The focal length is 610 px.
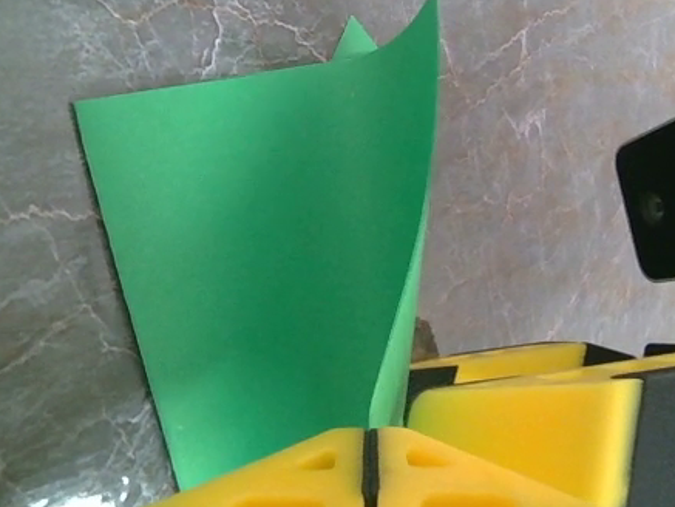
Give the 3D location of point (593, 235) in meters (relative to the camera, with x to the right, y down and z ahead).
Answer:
(0.123, -0.009, 0.287)

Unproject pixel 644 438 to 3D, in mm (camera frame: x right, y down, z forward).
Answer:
(46, 28, 89)

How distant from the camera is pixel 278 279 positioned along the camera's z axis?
12.2 centimetres

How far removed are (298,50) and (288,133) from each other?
0.019 m

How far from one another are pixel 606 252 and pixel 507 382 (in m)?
0.226

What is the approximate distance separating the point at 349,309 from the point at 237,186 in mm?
35

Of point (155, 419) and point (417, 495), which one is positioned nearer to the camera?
point (417, 495)

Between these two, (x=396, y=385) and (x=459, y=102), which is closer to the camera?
(x=396, y=385)

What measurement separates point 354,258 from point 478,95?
0.088 metres

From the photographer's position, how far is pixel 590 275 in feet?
0.949

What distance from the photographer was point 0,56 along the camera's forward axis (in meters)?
0.083

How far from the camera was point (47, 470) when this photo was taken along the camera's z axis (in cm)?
9.4

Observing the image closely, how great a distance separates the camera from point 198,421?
11.4 centimetres

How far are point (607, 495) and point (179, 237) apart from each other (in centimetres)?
7.9

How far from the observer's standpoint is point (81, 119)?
0.092 metres

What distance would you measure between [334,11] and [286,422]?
8.9 cm

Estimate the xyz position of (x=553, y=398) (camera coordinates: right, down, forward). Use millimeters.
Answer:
(34, 23, 96)

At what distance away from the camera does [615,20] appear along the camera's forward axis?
0.288m

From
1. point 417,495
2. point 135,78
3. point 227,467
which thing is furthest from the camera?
point 227,467

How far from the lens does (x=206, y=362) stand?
11.3cm

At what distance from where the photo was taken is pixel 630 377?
0.301ft

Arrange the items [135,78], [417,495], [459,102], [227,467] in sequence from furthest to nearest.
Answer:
[459,102]
[227,467]
[135,78]
[417,495]

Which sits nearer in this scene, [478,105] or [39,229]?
[39,229]
